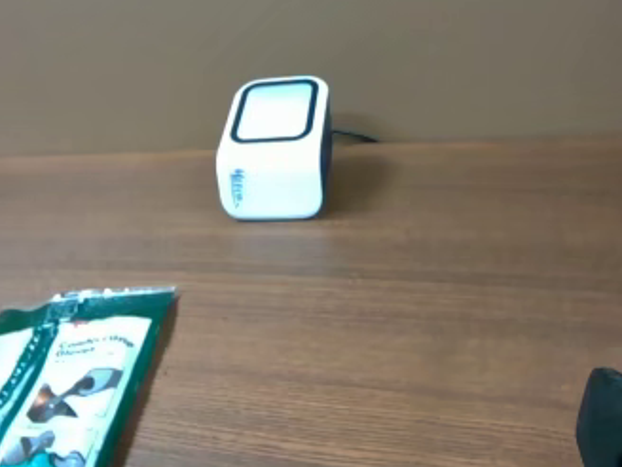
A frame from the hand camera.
how far is the green packet seen at (63,354) away from the gripper tips
[A] 18cm [B] 32cm [C] 58cm [D] 10cm
=> B
